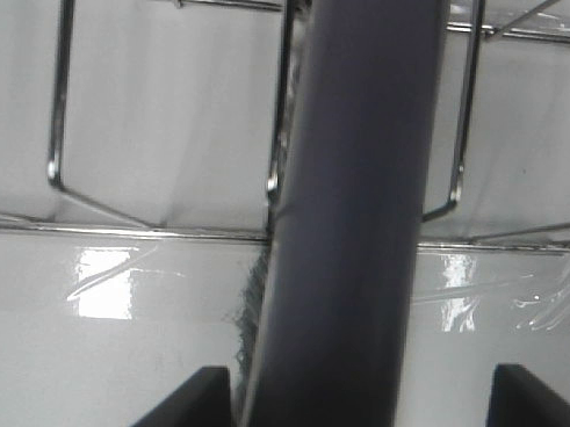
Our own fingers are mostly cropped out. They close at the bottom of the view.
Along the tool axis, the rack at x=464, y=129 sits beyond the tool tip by 0.106 metres.
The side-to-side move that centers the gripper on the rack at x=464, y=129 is 0.039 metres to the right.
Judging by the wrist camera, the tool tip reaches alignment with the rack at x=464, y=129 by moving up.
